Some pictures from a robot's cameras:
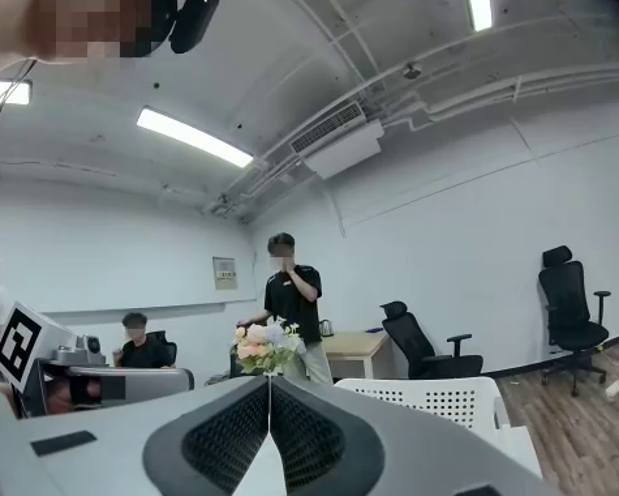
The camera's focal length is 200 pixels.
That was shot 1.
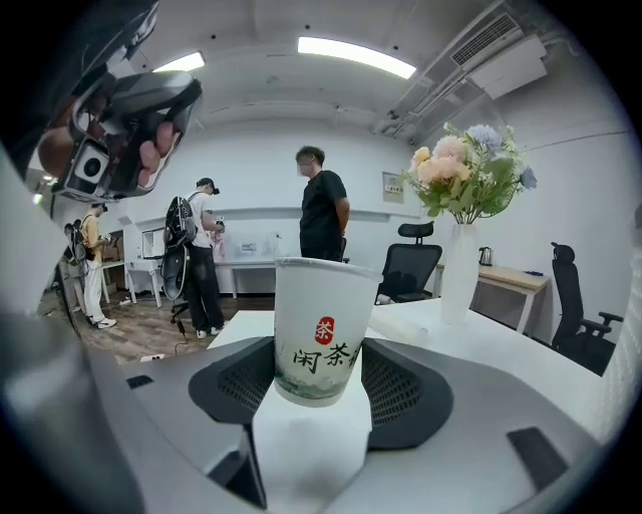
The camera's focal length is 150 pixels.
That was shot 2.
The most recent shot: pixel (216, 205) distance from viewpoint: 6.7 feet
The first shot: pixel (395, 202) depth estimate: 8.2 feet
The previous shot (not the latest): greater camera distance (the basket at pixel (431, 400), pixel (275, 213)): Pixel (275, 213)
